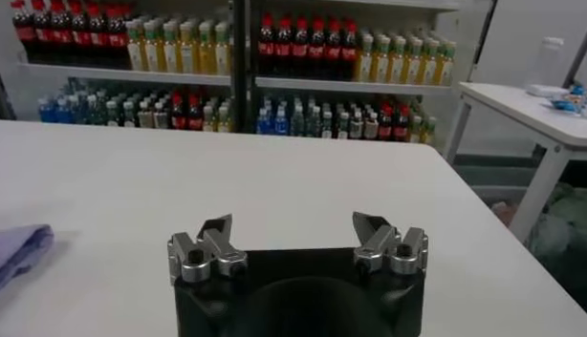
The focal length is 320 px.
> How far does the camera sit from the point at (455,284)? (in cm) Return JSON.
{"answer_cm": 34.6}
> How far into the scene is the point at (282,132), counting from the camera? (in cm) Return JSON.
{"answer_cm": 148.9}
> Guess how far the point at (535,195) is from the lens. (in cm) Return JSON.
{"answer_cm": 89.6}
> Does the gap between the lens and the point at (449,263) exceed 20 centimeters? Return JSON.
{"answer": true}
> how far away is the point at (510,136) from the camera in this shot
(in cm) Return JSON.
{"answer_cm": 223.1}
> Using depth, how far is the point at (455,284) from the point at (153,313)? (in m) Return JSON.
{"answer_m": 0.316}
